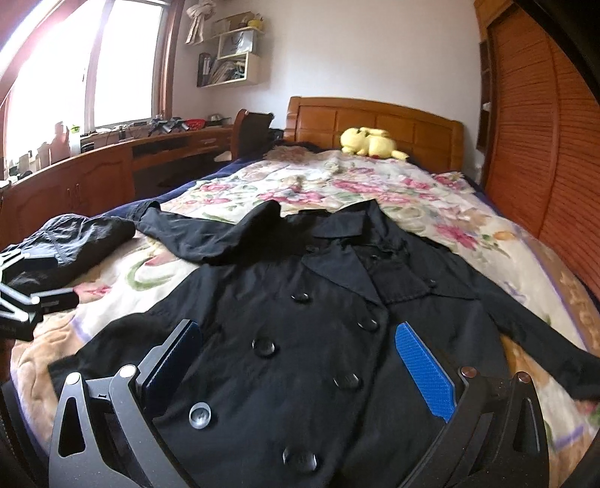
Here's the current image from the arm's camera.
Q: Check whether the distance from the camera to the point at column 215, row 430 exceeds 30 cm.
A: no
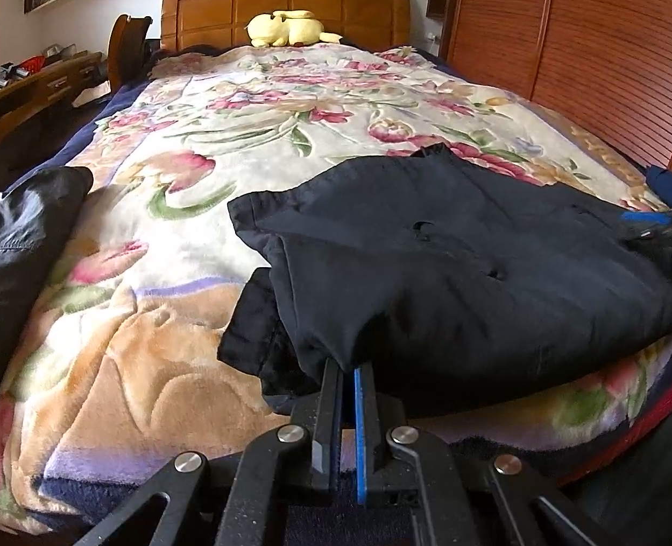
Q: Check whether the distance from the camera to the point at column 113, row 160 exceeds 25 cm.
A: yes
